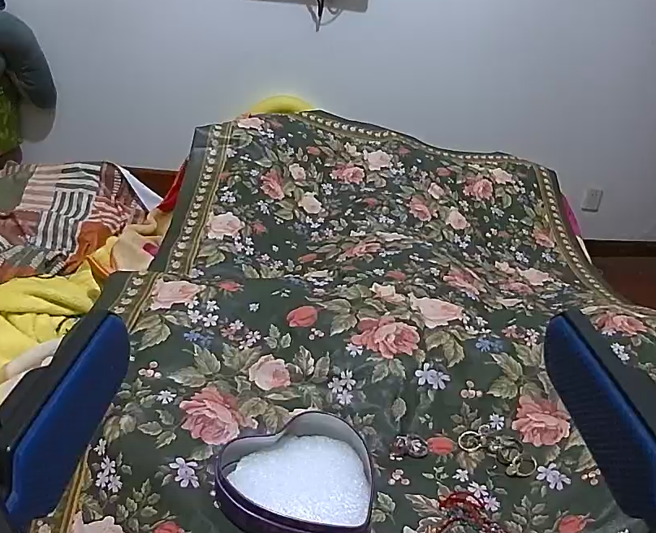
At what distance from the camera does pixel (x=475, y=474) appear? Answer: From the lens, pixel (x=475, y=474) is about 34.3 cm away.
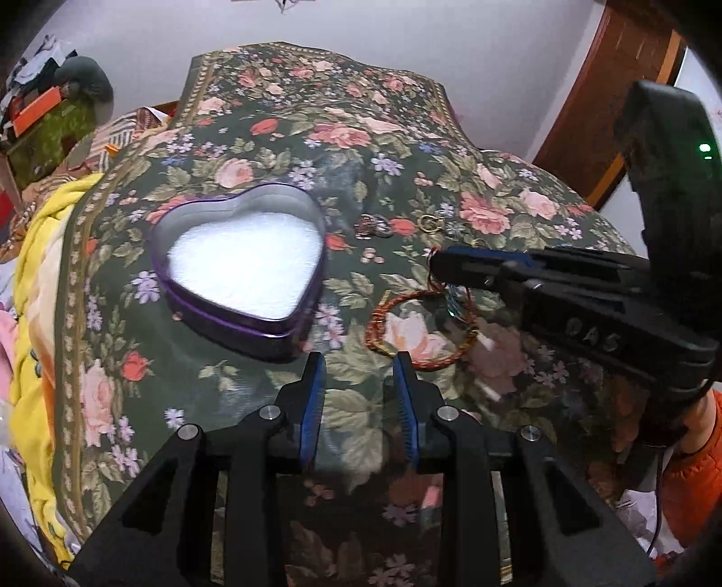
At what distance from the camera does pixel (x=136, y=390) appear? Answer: From the lens, pixel (x=136, y=390) is about 10.0 cm away.
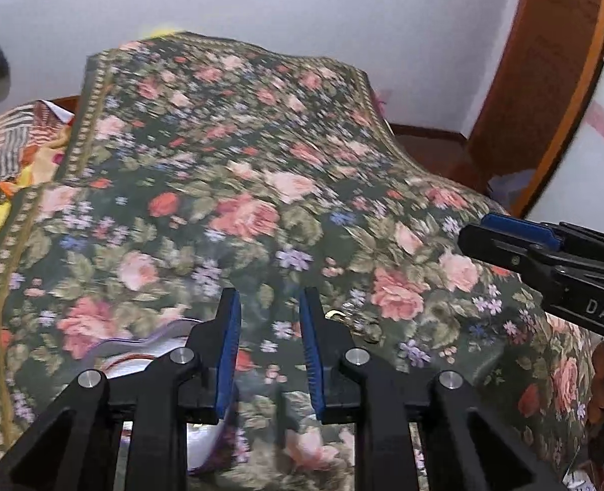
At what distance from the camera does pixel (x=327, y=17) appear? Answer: From the lens, pixel (x=327, y=17) is about 125.0 cm away.
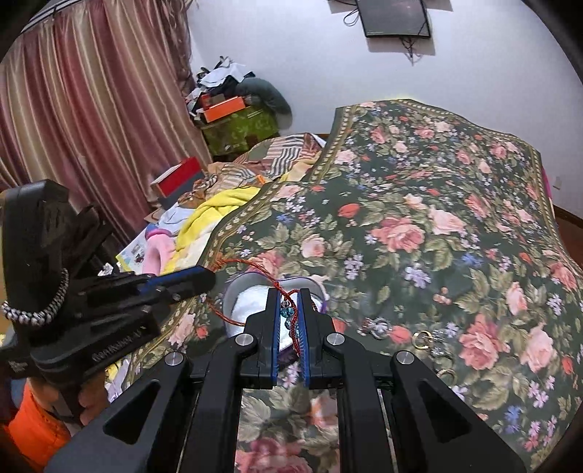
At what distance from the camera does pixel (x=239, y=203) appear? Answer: From the lens, pixel (x=239, y=203) is about 51.5 cm away.
